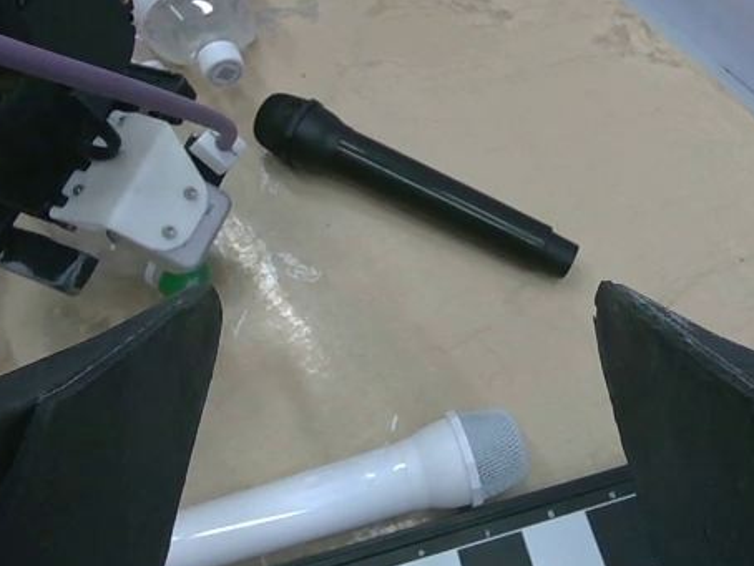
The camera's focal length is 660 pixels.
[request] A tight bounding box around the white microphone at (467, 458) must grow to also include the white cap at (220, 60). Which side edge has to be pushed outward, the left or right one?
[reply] left
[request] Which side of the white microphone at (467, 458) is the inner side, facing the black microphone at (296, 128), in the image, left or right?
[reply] left
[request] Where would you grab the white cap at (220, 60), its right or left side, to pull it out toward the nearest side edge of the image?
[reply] left
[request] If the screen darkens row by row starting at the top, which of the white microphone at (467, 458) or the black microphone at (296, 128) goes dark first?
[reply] the black microphone
